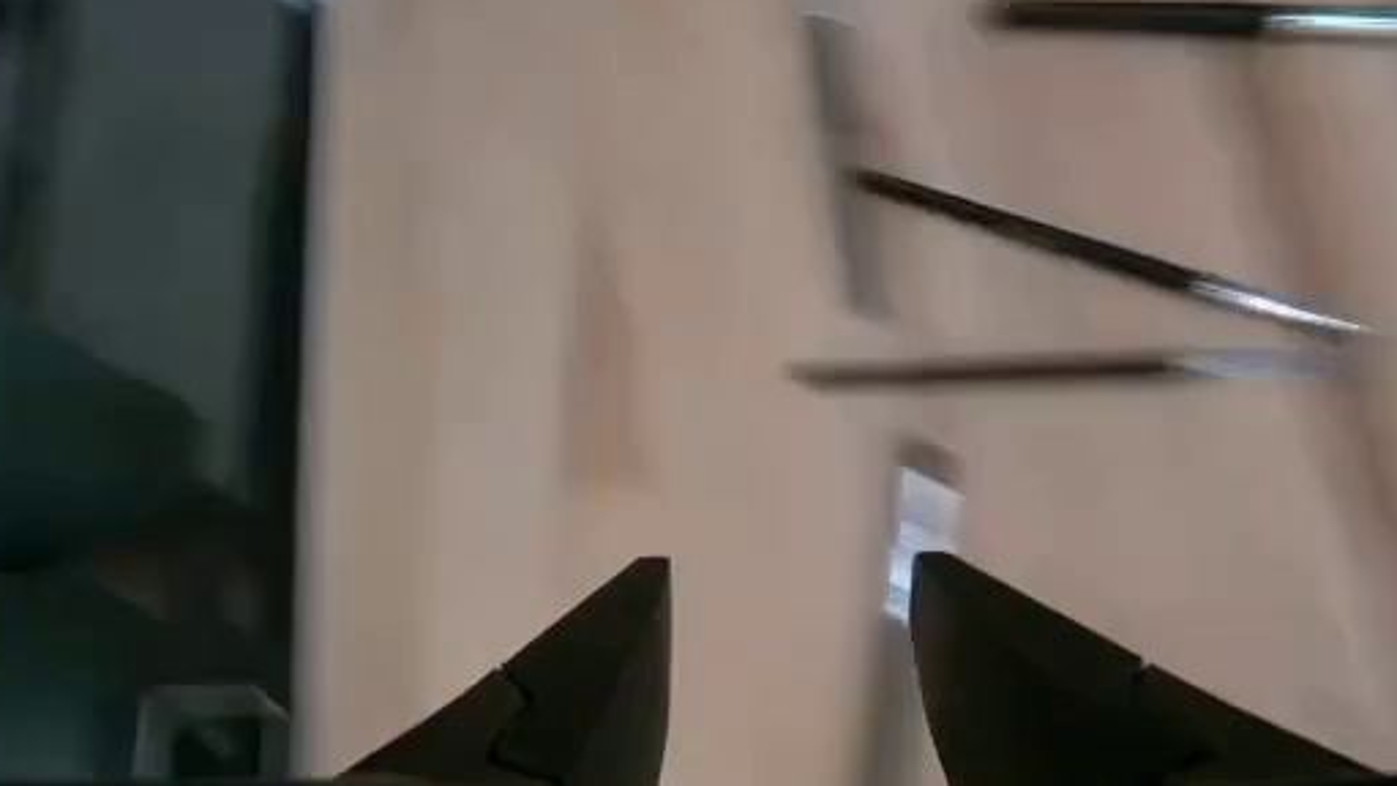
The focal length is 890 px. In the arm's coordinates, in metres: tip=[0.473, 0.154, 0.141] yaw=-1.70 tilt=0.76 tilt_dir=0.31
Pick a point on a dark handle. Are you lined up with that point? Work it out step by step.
Dark handle: at (1210, 20)
Going straight down, the gripper lands at: (965, 657)
Offset right in the picture ≈ 0.083 m
Offset up in the picture ≈ 0.173 m
Picture right, in the arm's axes = (cos(yaw), sin(yaw)) = (cos(-1.70), sin(-1.70)) = (-0.129, -0.992)
Picture up, in the arm's axes = (-sin(yaw), cos(yaw)) = (0.992, -0.129)
Move = offset right × picture right + offset up × picture up = 0.083 × (-0.129, -0.992) + 0.173 × (0.992, -0.129) = (0.161, -0.105) m
Target = tip + move = (0.473, 0.154) + (0.161, -0.105) = (0.634, 0.049) m
Distance to move = √(0.161² + (-0.105)²) = 0.192 m
Lined up (within 0.02 m)? 0.192 ≥ 0.02, so no
